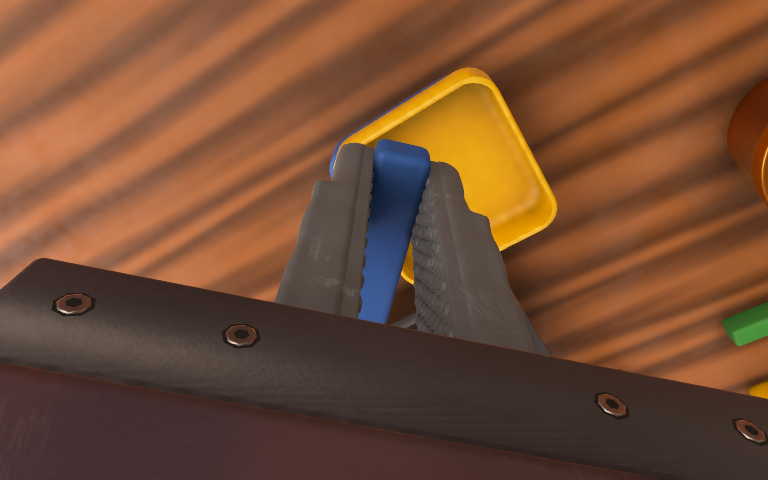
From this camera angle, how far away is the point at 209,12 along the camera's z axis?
0.308 meters

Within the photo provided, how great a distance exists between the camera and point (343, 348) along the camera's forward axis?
71 mm

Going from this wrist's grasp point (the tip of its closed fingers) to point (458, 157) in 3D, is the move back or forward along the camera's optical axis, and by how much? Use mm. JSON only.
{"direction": "forward", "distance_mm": 127}

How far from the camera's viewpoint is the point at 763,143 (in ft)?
0.938

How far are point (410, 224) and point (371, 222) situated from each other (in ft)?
0.042

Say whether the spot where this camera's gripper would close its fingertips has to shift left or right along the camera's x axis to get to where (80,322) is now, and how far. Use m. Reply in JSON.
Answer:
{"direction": "left", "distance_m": 0.039}

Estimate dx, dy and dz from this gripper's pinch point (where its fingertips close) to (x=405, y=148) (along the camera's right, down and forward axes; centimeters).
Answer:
(0.4, -1.0, -1.5)

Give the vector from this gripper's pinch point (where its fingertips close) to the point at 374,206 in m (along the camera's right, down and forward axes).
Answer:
(-0.006, 0.008, -0.014)

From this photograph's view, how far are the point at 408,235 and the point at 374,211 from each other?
0.014 metres

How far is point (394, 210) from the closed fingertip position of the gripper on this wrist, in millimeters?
16

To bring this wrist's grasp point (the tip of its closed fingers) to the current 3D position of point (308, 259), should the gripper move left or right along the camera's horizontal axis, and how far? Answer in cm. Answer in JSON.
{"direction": "left", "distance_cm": 1.8}

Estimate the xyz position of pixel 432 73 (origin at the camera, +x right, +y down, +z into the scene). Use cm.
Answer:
(2.9, -10.0, 32.1)

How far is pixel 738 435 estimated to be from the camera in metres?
0.074

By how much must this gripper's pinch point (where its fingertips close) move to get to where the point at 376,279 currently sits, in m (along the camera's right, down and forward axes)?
(-0.006, 0.032, -0.001)

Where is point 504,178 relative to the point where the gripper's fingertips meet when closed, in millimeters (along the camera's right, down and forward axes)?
(68, -18, 133)

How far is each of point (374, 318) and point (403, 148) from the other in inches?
2.44

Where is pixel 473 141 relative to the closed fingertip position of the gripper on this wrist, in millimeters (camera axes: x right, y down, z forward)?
(48, -38, 122)

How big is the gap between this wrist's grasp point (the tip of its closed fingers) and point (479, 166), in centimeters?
14.2

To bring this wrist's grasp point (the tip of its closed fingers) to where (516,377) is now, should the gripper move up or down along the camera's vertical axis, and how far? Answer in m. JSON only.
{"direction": "down", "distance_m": 0.038}

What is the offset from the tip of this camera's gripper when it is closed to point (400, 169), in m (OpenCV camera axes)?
(0.002, -0.003, -0.020)
